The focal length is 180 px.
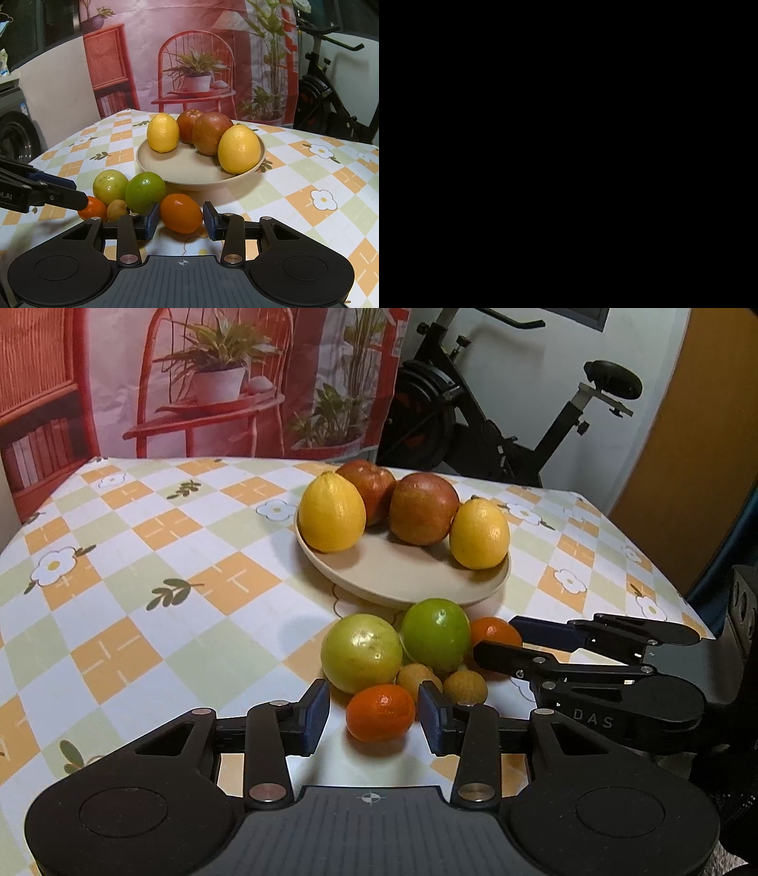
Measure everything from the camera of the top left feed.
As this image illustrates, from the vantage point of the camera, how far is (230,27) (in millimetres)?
699

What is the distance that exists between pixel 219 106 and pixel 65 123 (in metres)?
1.07

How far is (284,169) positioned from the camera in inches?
9.22

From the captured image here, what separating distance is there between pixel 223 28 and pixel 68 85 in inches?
40.63

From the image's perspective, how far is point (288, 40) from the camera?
0.76 metres

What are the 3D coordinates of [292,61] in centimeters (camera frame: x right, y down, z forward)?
(72.4, -68.4, 83.5)

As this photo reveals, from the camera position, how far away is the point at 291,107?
101.9cm

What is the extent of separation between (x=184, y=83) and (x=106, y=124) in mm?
505

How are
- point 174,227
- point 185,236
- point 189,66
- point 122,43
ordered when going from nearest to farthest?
point 174,227, point 185,236, point 122,43, point 189,66

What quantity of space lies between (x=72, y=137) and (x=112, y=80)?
0.43 meters

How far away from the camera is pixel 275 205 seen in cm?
18.1

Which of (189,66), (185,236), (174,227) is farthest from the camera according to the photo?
(189,66)

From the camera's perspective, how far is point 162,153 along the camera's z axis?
0.30 m

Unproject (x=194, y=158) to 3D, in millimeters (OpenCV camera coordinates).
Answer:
(19, -12, 280)

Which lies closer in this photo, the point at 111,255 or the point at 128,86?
the point at 111,255

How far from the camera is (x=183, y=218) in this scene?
13.7cm

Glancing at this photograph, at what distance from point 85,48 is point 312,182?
975mm

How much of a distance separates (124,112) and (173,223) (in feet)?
1.92

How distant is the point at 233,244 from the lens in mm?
67

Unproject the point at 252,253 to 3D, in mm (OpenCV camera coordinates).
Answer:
(62, 78, 134)

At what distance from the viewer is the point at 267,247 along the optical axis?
62mm

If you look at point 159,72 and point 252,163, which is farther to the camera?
point 159,72

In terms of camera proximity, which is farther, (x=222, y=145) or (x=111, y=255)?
(x=222, y=145)
